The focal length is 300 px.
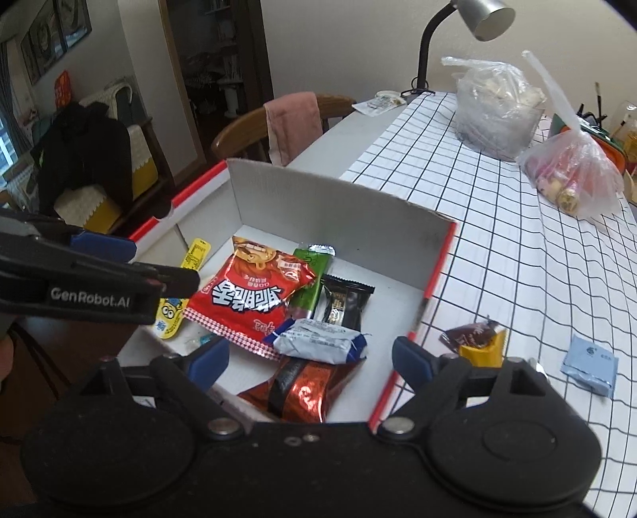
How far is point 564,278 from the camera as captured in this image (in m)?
0.311

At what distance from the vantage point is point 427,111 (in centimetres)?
65.1

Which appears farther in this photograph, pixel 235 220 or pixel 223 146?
pixel 223 146

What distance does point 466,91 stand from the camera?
0.487 meters

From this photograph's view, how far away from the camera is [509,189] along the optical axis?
44.3 cm

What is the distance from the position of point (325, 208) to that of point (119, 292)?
0.826ft

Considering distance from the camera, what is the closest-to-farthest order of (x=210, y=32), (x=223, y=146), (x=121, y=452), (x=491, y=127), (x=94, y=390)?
(x=121, y=452) < (x=94, y=390) < (x=491, y=127) < (x=223, y=146) < (x=210, y=32)

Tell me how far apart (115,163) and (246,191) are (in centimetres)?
143.3

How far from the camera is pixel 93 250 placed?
0.169 metres

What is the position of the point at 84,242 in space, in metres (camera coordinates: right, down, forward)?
(-0.160, -0.020, 0.162)

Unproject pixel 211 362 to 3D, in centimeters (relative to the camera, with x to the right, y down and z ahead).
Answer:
(-4.1, 3.7, 11.2)

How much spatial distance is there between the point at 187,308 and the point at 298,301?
0.365ft

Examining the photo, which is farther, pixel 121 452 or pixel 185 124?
pixel 185 124

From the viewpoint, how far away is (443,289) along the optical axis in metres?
0.324

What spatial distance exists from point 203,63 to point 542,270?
3.789 meters

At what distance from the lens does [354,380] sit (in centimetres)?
26.5

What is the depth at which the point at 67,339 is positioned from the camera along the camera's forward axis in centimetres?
113.1

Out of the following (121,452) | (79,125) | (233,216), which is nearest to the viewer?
(121,452)

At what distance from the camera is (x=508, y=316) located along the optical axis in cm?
28.9

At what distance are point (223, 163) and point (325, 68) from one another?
0.851 meters

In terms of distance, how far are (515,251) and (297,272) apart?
0.310 m

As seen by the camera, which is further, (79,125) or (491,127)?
(79,125)

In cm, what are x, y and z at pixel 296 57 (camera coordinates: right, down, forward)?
(-6.1, -81.6, 92.1)
